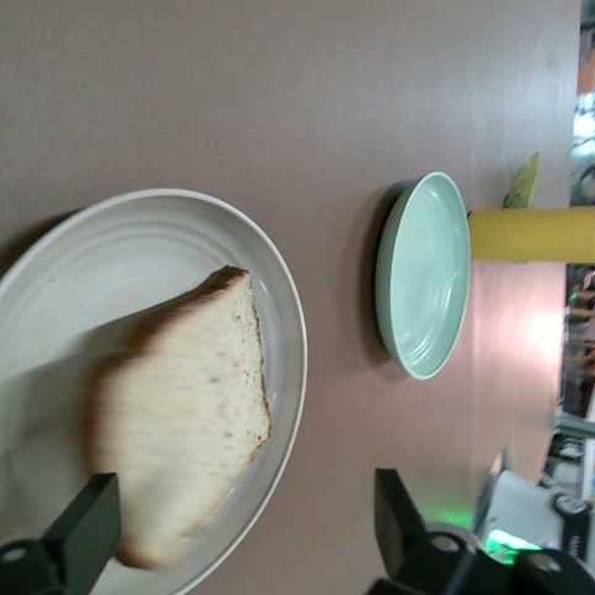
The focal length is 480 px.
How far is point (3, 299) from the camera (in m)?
0.175
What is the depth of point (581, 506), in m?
0.746
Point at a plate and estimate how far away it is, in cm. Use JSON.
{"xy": [29, 321], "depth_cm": 19.1}
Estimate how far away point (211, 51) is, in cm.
26.3
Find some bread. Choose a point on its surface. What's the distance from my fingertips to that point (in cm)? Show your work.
Where the fingertips would meet: pixel (250, 484), depth: about 16.4 cm
Bread: pixel (182, 420), depth: about 18.6 cm
Ahead = object depth - fingertip depth = 18.6 - 16.4 = 2.2 cm
Right of the fingertips: about -2.7 cm
Down from the fingertips: about -1.7 cm
Straight-line distance = sqrt(ahead^2 + right^2 + down^2) = sqrt(2.2^2 + (-2.7)^2 + (-1.7)^2) = 3.9 cm
